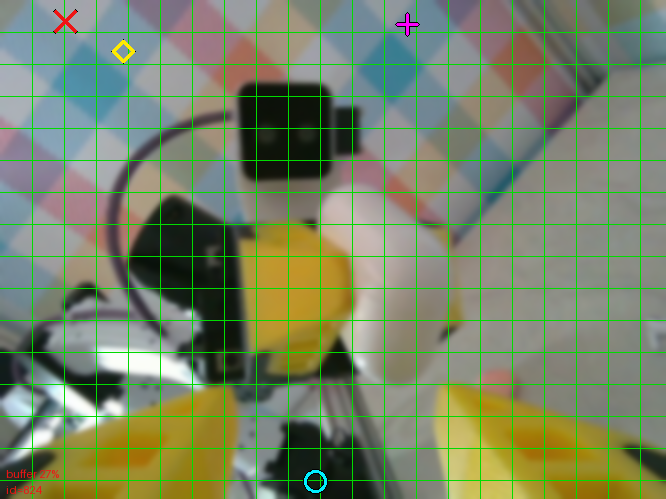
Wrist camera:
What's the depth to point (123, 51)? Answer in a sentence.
The estimated depth of point (123, 51) from the camera is 64.0 centimetres.

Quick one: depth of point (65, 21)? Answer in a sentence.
The distance from the camera to point (65, 21) comes out to 61.6 centimetres.

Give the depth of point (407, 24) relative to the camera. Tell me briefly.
The depth of point (407, 24) is 70.3 centimetres.

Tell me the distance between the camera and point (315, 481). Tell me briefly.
From the lens, point (315, 481) is about 47.0 centimetres away.

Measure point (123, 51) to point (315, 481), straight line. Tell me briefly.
The distance separating point (123, 51) and point (315, 481) is roughly 68.2 centimetres.

